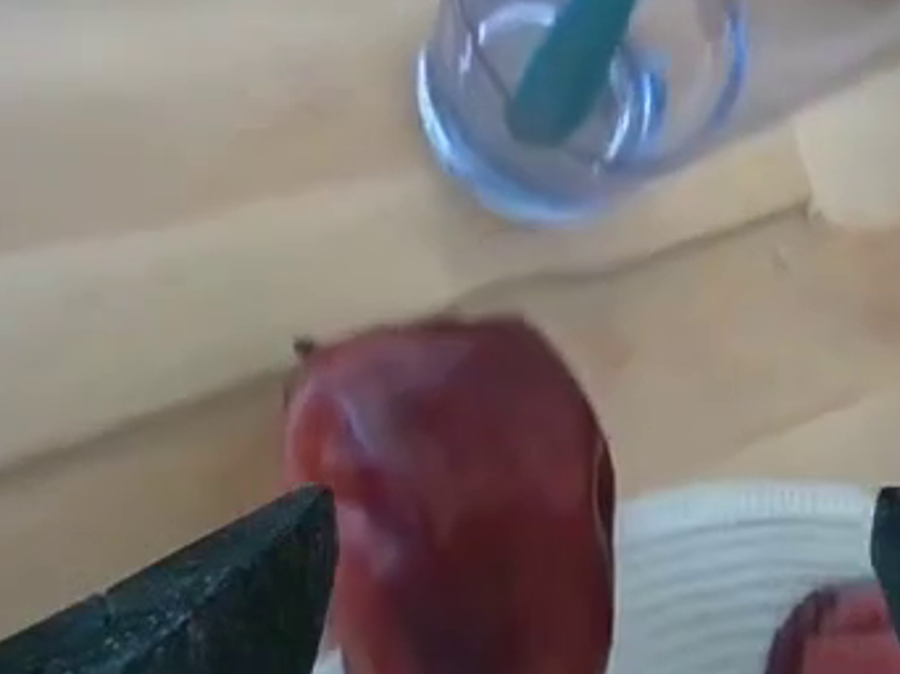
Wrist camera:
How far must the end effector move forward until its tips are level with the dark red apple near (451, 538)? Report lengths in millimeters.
I'd say 26 mm.
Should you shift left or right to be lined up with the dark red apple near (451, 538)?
Should be left.
